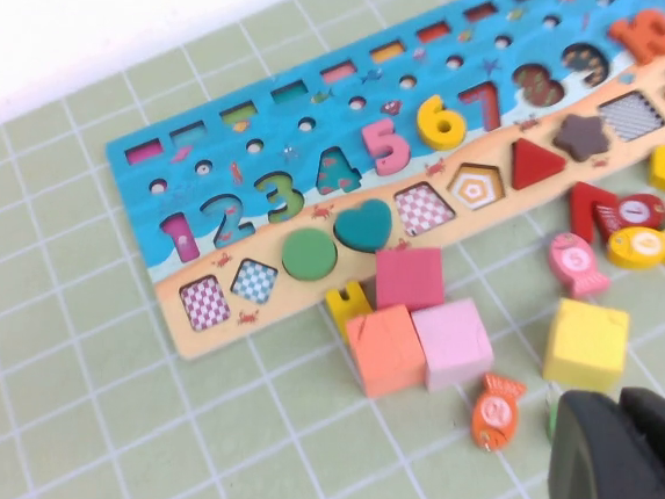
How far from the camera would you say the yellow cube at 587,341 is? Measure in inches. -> ~14.3 inches
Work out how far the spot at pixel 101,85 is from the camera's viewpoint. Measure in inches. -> ~20.9 inches
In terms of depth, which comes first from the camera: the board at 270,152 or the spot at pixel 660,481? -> the spot at pixel 660,481
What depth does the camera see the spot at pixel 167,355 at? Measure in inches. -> ~16.6 inches
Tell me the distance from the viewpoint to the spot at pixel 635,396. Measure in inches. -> ~4.3 inches
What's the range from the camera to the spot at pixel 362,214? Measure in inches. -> ~17.3 inches
